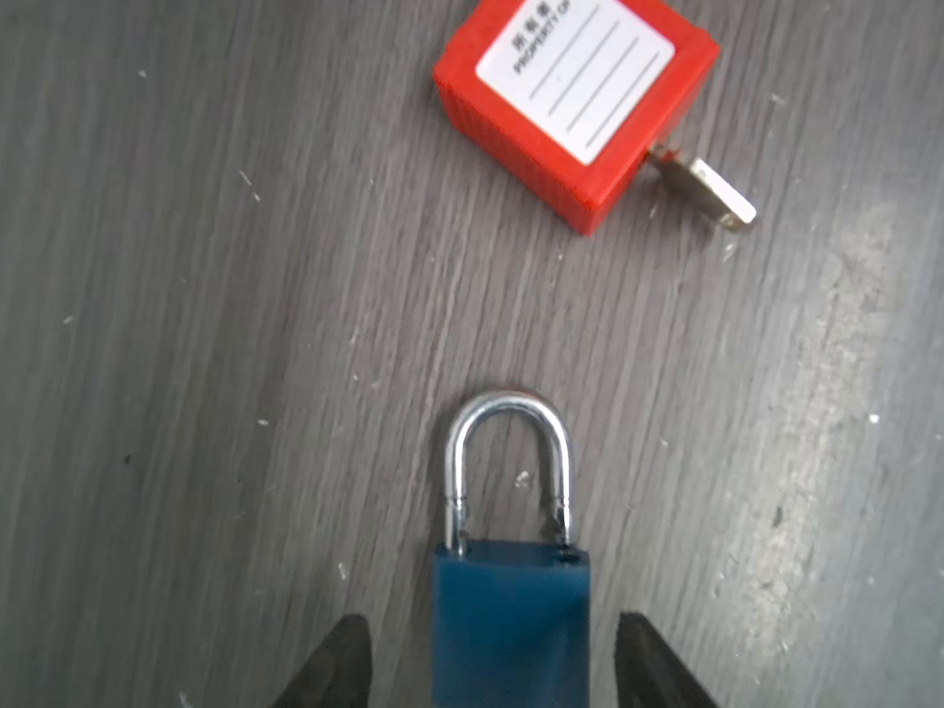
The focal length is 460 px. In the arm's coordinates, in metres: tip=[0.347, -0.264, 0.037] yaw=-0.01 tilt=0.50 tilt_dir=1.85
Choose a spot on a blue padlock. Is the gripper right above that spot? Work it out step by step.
Blue padlock: pixel (511, 592)
Spot straight below the gripper: (492, 623)
Error right in the image ≈ 0.005 m
Error up in the image ≈ 0.007 m
Image right, in the arm's axes = (cos(yaw), sin(yaw)) = (cos(-0.01), sin(-0.01)) = (1.000, -0.010)
Image up, in the arm's axes = (-sin(yaw), cos(yaw)) = (0.010, 1.000)
Move = error right * image right + error up * image up = 0.005 * (1.000, -0.010) + 0.007 * (0.010, 1.000) = (0.005, 0.007) m
New position = tip + move = (0.347, -0.264) + (0.005, 0.007) = (0.352, -0.257) m
Distance to move = sqrt(0.005^2 + 0.007^2) = 0.009 m
Lined up (within 0.02 m)? 0.009 < 0.02, so yes
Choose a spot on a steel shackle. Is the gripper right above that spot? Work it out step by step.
Steel shackle: pixel (506, 399)
Spot straight below the gripper: (492, 623)
Error right in the image ≈ 0.003 m
Error up in the image ≈ 0.047 m
Image right, in the arm's axes = (cos(yaw), sin(yaw)) = (cos(-0.01), sin(-0.01)) = (1.000, -0.010)
Image up, in the arm's axes = (-sin(yaw), cos(yaw)) = (0.010, 1.000)
Move = error right * image right + error up * image up = 0.003 * (1.000, -0.010) + 0.047 * (0.010, 1.000) = (0.003, 0.047) m
New position = tip + move = (0.347, -0.264) + (0.003, 0.047) = (0.350, -0.217) m
Distance to move = sqrt(0.003^2 + 0.047^2) = 0.047 m
Lined up (within 0.02 m)? 0.047 >= 0.02, so no
